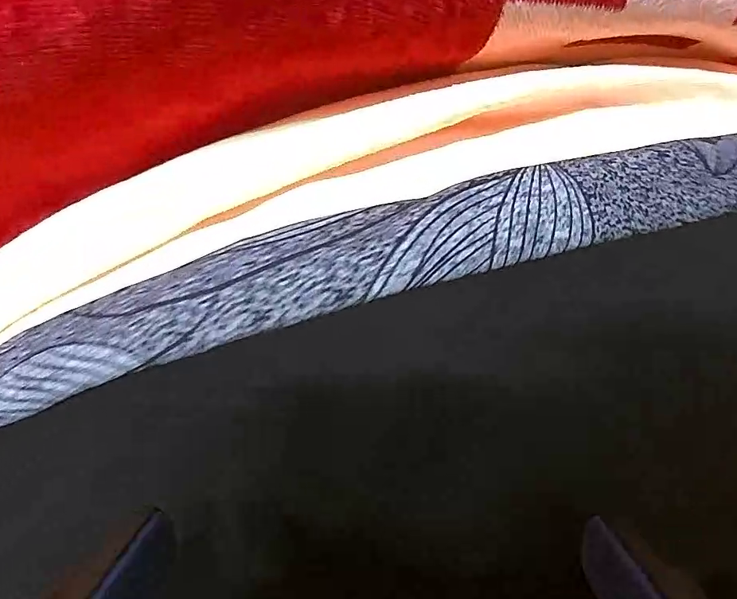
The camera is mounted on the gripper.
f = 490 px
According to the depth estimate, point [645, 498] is 11.0 cm from the camera.
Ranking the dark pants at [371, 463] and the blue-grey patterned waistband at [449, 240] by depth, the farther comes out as the blue-grey patterned waistband.
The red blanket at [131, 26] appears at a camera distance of 11.4 cm.
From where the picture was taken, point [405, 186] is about 15.8 cm away.
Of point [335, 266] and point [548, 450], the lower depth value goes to point [548, 450].
